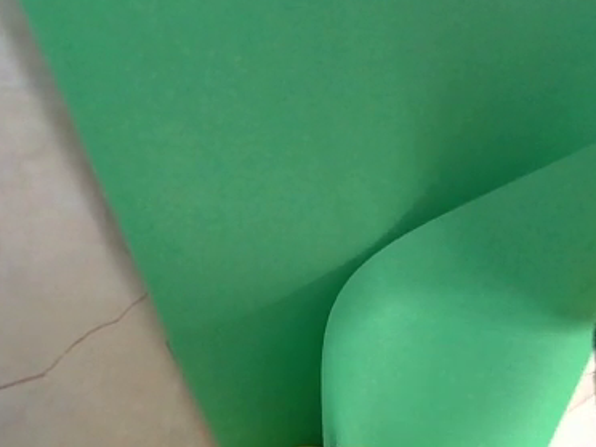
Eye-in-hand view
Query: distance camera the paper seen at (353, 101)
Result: About 3.4in
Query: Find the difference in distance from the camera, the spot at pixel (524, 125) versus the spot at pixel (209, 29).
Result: About 1.1in
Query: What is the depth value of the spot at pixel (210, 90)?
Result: About 3.0in
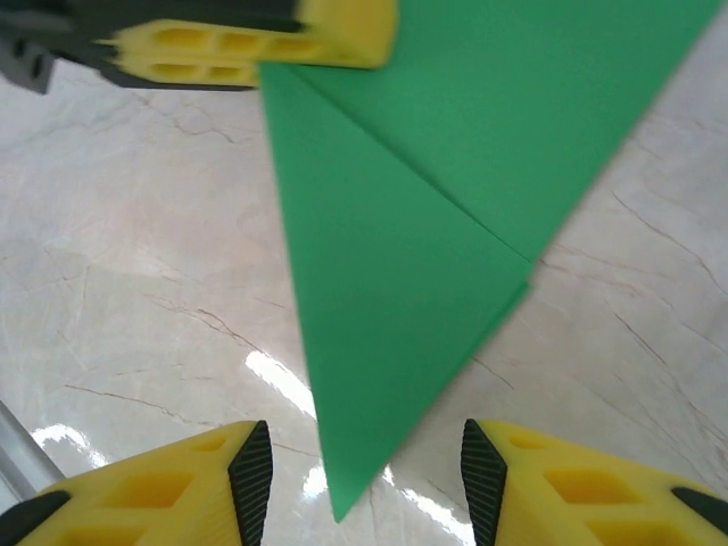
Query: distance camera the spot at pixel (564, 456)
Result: About 2.8in
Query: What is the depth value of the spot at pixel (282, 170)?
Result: About 4.5in
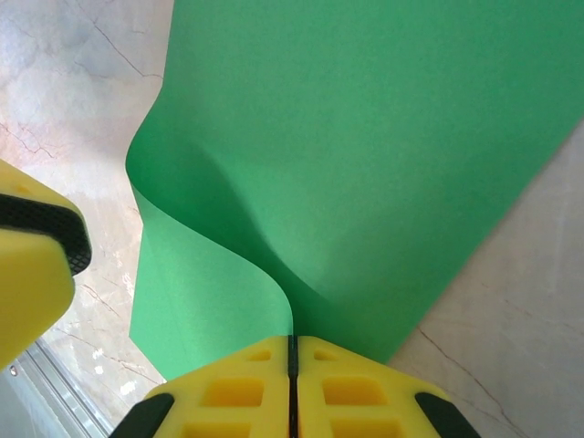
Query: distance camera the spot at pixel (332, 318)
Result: About 3.5in
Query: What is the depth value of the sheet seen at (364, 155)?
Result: About 2.9in
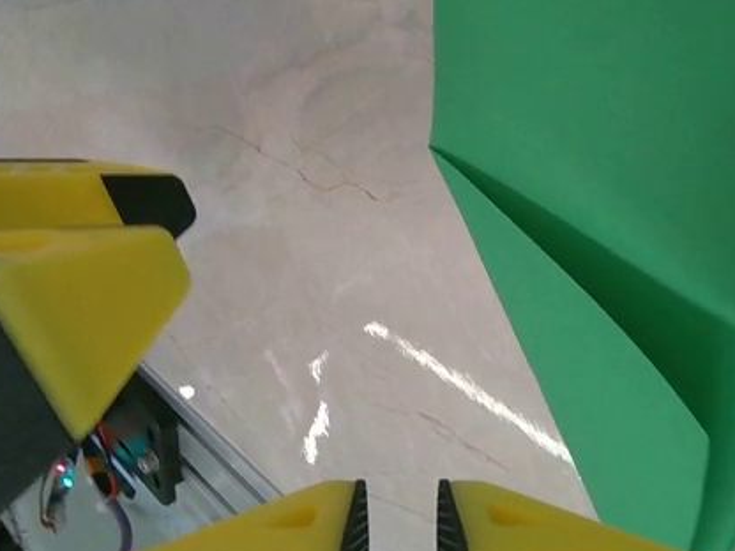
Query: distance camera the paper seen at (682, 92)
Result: About 4.7in
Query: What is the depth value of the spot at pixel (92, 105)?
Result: About 11.8in
